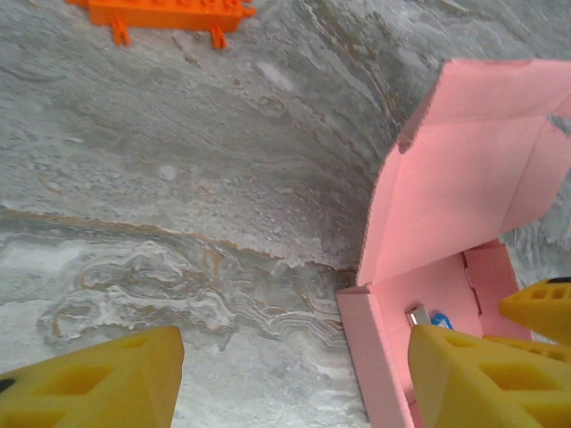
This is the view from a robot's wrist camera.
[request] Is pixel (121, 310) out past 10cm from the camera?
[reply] Yep.
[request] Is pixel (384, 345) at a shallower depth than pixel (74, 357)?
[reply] Nope.
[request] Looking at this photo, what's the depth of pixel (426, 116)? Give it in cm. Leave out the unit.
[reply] 16.6
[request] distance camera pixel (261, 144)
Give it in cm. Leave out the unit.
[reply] 25.4
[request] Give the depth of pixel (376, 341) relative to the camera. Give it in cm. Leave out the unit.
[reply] 22.6
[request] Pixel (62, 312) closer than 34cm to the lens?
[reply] Yep.
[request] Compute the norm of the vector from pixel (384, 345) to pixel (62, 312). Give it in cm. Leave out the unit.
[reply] 18.8
